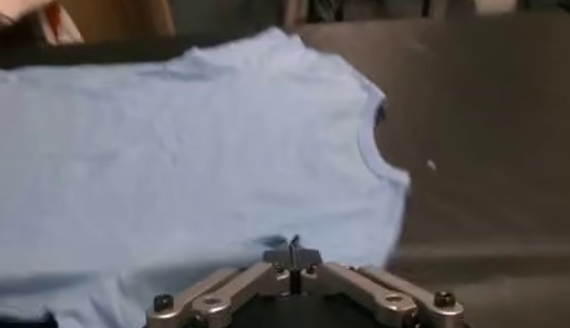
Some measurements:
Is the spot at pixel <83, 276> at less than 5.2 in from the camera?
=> no
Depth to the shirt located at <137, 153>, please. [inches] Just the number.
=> 18.6
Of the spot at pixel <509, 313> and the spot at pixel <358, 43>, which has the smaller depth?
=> spot at pixel <509, 313>
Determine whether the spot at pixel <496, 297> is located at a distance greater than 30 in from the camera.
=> no
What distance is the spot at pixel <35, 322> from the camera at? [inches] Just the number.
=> 11.8
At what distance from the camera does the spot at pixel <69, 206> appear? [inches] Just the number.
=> 15.8
